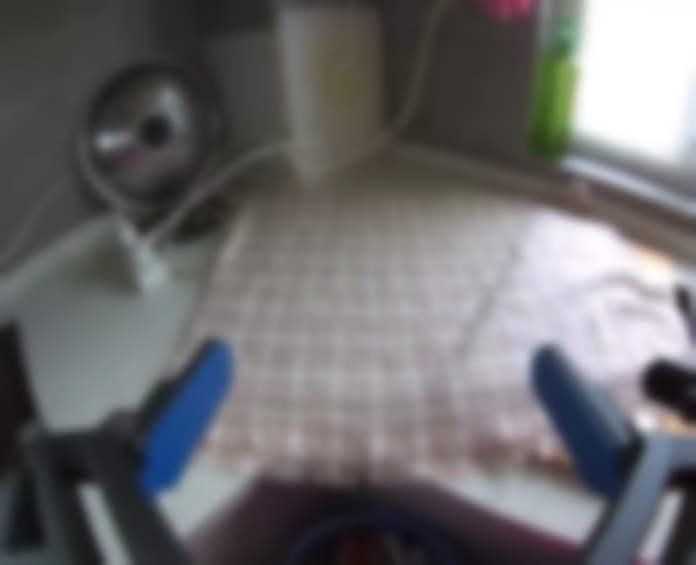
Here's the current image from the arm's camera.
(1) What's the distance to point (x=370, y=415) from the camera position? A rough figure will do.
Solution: 33 cm.
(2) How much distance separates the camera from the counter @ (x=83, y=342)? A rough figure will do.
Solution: 41 cm.
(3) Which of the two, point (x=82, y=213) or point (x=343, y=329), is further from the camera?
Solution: Point (x=82, y=213).
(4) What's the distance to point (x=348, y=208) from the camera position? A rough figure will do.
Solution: 63 cm.
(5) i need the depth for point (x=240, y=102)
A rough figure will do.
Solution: 63 cm.
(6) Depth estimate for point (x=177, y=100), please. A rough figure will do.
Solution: 58 cm.
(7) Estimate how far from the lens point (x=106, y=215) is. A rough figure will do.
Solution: 60 cm.
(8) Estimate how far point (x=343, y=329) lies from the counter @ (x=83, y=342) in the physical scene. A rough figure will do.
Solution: 37 cm.
